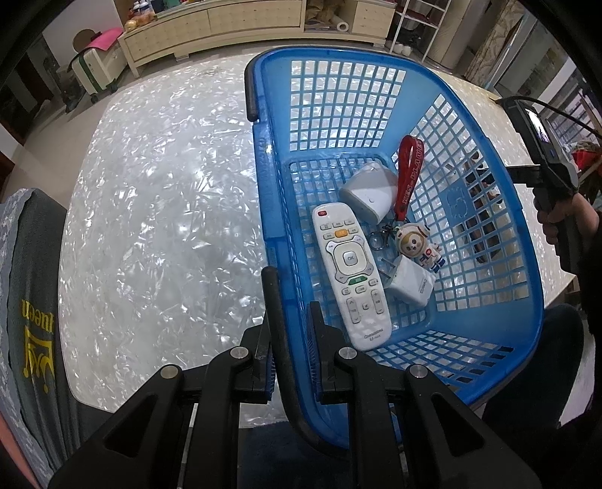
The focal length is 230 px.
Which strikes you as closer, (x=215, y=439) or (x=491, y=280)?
(x=215, y=439)

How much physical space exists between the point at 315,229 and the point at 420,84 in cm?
18.7

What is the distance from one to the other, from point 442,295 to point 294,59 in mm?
266

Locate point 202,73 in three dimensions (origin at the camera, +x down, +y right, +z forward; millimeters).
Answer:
(-337, -182, 319)

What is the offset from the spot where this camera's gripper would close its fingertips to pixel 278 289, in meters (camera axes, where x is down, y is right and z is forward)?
(-0.019, -0.007, -0.041)

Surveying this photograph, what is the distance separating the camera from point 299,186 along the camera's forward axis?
25.5cm

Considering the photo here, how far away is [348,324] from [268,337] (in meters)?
0.122

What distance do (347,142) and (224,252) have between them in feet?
0.632

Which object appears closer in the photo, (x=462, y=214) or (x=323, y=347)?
(x=323, y=347)

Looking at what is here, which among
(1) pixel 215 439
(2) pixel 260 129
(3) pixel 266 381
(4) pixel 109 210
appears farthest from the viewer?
(4) pixel 109 210

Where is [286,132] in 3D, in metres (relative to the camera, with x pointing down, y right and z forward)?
(-0.122, -0.011, 0.219)

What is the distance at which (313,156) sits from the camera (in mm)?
264

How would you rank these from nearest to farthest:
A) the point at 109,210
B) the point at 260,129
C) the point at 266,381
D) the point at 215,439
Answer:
the point at 215,439, the point at 266,381, the point at 260,129, the point at 109,210

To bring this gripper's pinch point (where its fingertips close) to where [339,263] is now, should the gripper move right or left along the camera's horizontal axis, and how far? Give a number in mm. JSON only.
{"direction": "right", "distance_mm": 37}

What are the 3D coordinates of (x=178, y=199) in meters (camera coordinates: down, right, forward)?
(-0.060, -0.140, 0.245)

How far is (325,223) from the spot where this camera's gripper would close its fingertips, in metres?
0.107

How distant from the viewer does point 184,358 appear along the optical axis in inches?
7.87

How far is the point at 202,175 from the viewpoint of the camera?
0.255 m

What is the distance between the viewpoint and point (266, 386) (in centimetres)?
6.7

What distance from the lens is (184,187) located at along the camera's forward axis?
24.9 cm

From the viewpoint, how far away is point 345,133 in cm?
24.6

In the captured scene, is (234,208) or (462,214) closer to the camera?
(462,214)

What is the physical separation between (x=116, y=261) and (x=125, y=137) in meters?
0.217

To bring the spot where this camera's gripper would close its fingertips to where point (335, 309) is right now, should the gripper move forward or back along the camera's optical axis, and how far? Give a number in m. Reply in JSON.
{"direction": "forward", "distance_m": 0.085}

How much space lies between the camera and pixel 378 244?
23.7cm

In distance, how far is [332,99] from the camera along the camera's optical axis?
0.190 meters

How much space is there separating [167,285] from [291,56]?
0.248m
